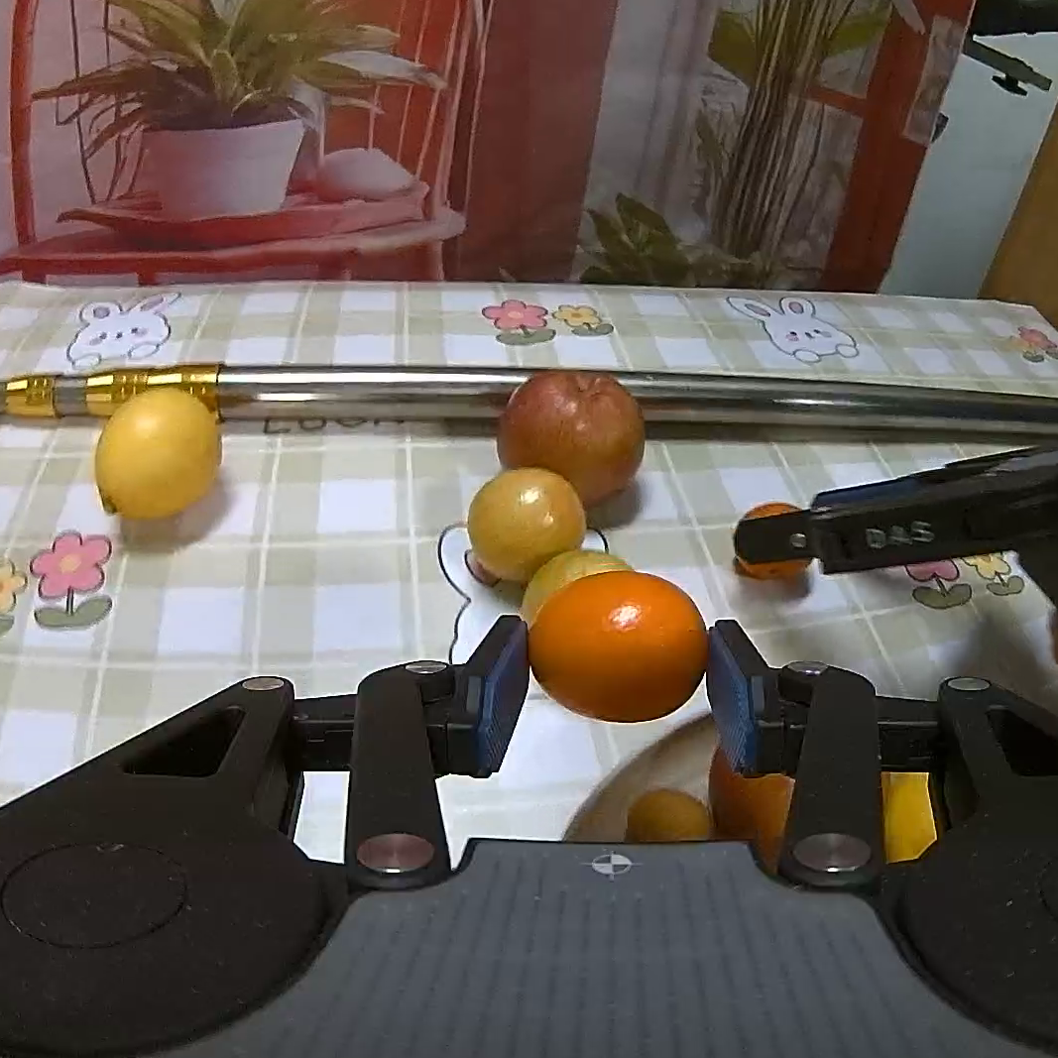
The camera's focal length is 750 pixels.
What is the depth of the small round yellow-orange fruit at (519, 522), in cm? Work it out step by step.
Physical size ≈ 4.5 cm
Edge pixels: (473, 553), (572, 488)
Size in pixels = sqrt((572 - 473)^2 + (553 - 488)^2) = 118 px
Distance = focal length * physical size / size in pixels = 750 * 4.5 / 118 = 28.6 cm
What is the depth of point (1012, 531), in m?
0.20
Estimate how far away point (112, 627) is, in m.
0.23
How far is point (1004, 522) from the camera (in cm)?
20.1
